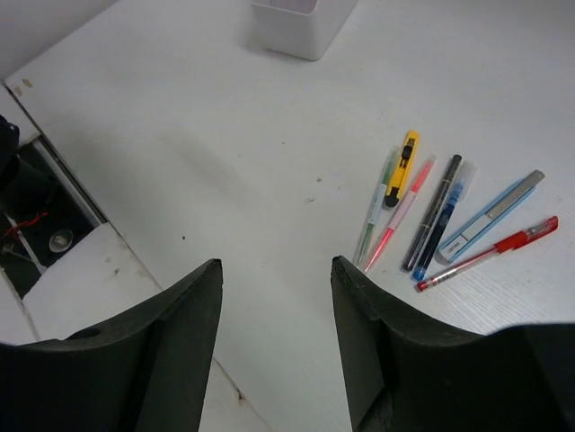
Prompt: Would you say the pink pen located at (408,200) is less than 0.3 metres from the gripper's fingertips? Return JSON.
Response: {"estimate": true}

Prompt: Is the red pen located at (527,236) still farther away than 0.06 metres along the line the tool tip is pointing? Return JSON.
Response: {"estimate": true}

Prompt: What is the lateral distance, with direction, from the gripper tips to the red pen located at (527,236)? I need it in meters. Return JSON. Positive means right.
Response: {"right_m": 0.233}

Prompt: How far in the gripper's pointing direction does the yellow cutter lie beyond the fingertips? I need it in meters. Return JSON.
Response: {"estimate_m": 0.195}

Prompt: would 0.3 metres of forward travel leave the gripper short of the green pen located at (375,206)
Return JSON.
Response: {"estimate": false}

